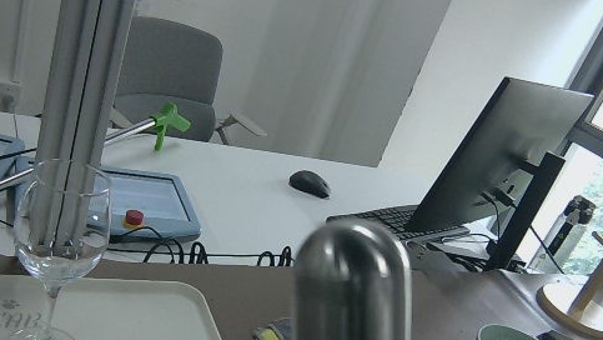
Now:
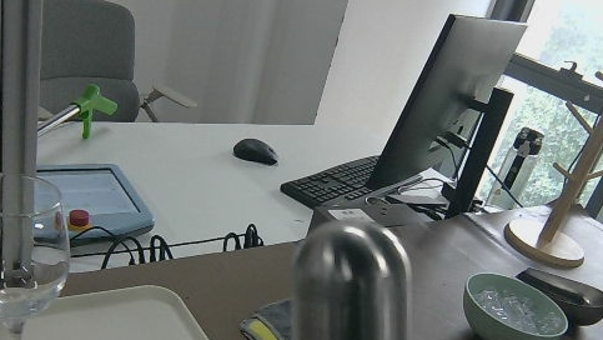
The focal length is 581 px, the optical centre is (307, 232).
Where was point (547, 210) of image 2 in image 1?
[586, 280]
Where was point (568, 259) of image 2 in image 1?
[597, 329]
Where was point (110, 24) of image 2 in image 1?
[200, 51]
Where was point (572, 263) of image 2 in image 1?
[601, 334]
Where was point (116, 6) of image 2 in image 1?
[209, 36]
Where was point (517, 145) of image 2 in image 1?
[567, 212]
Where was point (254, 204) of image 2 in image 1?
[298, 231]
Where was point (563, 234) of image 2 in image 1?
[598, 305]
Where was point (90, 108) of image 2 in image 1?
[165, 123]
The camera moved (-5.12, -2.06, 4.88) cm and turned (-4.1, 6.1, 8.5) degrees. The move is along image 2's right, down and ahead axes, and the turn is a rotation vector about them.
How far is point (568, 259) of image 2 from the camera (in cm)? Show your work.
Match in image 1: (597, 329)
Lens distortion: small
Corrected for the turn = (597, 329) rotated by (4.1, -6.1, -8.5) degrees = (529, 246)
Parallax in x = 529 - 568 = -39 px
Pixels from centre = 529 - 307 = 222 px
Depth = (focal length × move right - pixels from centre × move ahead) / parallax = (581 × (-5.12) - 222 × 4.88) / (-39) = (-2974.72 - 1083.36) / (-39) = -4058.08 / (-39) = 104.1 cm
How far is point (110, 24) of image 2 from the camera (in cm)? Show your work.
Match in image 1: (200, 51)
Lens distortion: small
Corrected for the turn = (200, 51) rotated by (4.1, -6.1, -8.5) degrees = (101, 22)
Parallax in x = 101 - 110 = -9 px, too small to triangulate
Depth ≈ 199.3 cm
